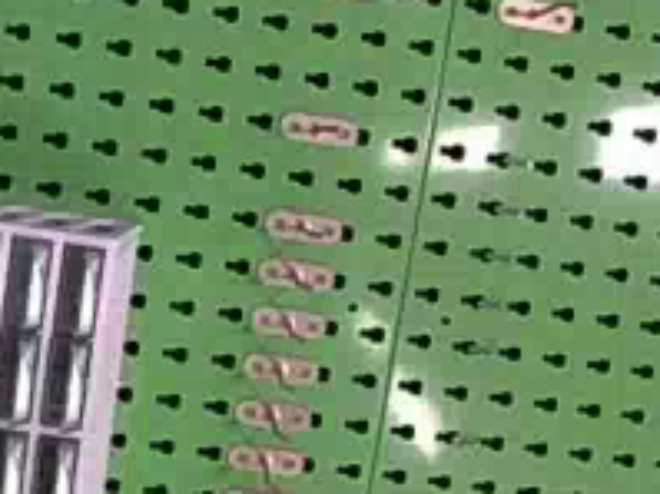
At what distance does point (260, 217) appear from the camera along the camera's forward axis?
0.72 m

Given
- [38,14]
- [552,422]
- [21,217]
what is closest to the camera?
[21,217]

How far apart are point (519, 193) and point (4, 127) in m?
0.53

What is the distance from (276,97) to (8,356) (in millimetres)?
350

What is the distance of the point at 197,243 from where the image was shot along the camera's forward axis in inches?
28.31

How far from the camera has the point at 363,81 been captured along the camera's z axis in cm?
72.1

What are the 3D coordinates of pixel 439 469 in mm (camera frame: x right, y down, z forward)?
(115, 237, 784)

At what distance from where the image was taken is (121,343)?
701 mm

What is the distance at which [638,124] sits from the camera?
0.77 metres

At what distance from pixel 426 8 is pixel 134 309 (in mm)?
424

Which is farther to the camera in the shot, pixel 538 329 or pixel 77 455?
pixel 538 329

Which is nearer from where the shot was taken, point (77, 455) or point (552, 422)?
point (77, 455)

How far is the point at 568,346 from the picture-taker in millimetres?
786

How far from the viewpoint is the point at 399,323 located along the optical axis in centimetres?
75.8

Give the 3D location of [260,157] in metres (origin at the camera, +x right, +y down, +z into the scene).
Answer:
(-0.071, -0.090, 0.717)

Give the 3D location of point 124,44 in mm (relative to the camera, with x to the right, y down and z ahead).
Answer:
(-208, -205, 703)

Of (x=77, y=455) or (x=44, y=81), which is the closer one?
(x=77, y=455)

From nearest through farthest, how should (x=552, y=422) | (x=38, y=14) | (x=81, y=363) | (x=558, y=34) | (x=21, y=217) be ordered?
(x=81, y=363)
(x=21, y=217)
(x=38, y=14)
(x=558, y=34)
(x=552, y=422)

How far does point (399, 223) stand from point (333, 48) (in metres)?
0.19

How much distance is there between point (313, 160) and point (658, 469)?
50.6 centimetres

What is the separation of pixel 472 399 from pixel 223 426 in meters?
0.26

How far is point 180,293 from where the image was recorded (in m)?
0.72

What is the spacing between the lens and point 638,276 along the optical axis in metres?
0.79
